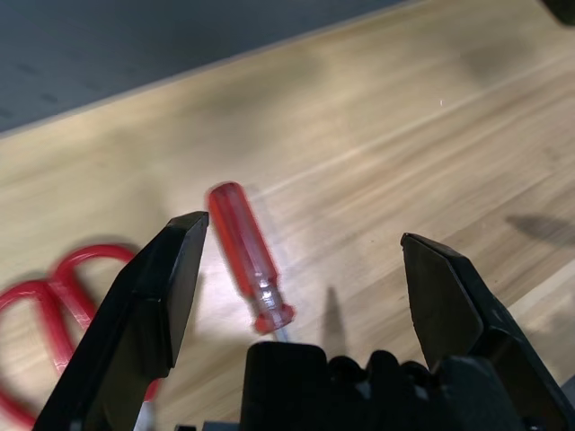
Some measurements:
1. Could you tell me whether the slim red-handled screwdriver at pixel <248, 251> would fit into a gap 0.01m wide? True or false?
false
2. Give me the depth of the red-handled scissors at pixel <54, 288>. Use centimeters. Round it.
18cm
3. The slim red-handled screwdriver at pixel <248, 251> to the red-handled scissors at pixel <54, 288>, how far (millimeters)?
103mm
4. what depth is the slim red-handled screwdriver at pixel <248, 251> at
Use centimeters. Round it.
19cm
